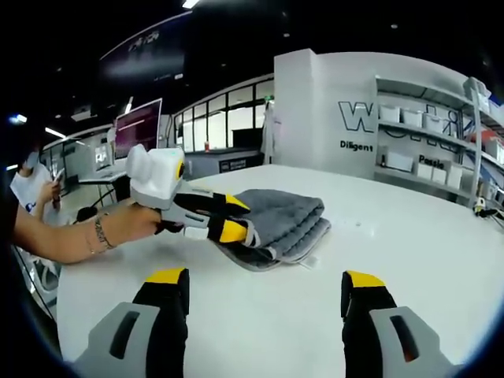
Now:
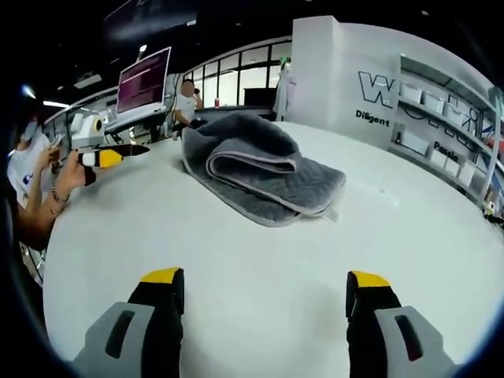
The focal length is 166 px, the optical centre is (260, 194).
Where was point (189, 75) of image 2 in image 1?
[179, 117]
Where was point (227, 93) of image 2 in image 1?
[217, 135]
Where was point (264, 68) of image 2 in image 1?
[250, 108]
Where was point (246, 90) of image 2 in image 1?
[234, 131]
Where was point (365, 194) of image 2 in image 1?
[341, 233]
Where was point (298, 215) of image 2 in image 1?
[278, 262]
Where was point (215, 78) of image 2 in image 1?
[204, 120]
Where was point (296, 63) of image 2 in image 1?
[279, 101]
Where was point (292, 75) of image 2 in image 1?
[276, 115]
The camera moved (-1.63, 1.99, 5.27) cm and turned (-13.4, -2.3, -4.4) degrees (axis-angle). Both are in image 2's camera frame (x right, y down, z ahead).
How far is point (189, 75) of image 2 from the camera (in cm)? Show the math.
In image 1: (179, 117)
Lens distortion: too large to triangulate
Estimated depth ≈ 439.6 cm
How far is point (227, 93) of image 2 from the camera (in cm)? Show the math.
In image 1: (217, 135)
Lens distortion: too large to triangulate
Estimated depth ≈ 383.5 cm
